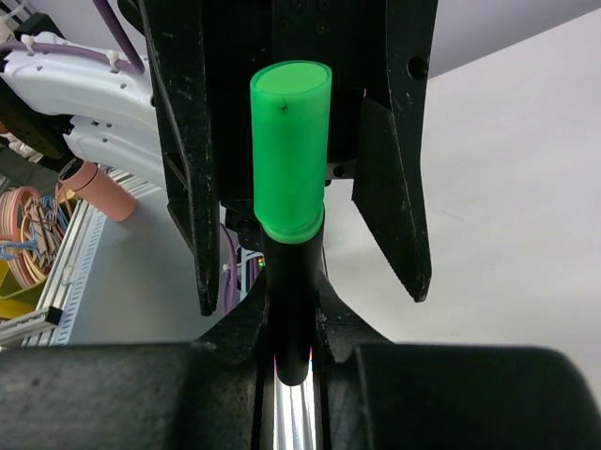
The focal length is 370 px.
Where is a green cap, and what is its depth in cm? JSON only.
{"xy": [291, 91], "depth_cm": 6.5}
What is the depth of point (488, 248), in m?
0.409
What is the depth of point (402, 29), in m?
0.128
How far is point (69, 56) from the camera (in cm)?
31.6
